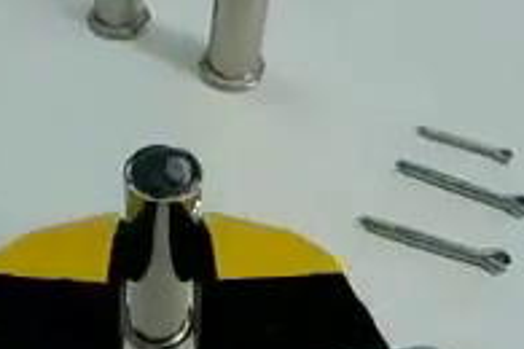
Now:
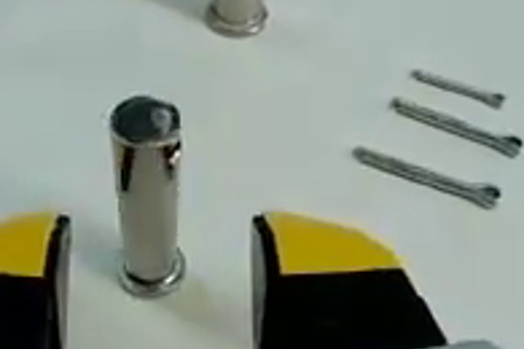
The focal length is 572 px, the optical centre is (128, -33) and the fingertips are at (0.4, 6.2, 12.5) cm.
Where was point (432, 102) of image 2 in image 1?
[438, 162]
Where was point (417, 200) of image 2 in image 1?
[424, 267]
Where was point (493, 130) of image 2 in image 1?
[501, 190]
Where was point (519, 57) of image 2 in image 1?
out of view
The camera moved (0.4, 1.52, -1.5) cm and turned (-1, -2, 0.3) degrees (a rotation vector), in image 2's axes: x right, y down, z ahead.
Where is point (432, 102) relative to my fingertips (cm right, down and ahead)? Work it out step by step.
In image 1: (438, 162)
Lens distortion: too large to triangulate
Estimated depth ≈ 18.3 cm
Right of the camera ≈ 11.0 cm
Down from the camera ≈ 4.9 cm
Offset = (right, down, depth) − fingertips = (11.0, 4.9, 18.3) − (0.4, 6.2, 12.5) = (10.6, -1.3, 5.8) cm
Is that point where the fingertips would close? no
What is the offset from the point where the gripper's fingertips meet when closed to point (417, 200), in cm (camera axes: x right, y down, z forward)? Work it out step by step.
In image 1: (424, 267)
Lens distortion: too large to triangulate
Estimated depth ≈ 14.9 cm
Right of the camera ≈ 8.9 cm
Down from the camera ≈ 7.2 cm
Offset = (right, down, depth) − fingertips = (8.9, 7.2, 14.9) − (0.4, 6.2, 12.5) = (8.5, 1.0, 2.4) cm
Is that point where the fingertips would close? no
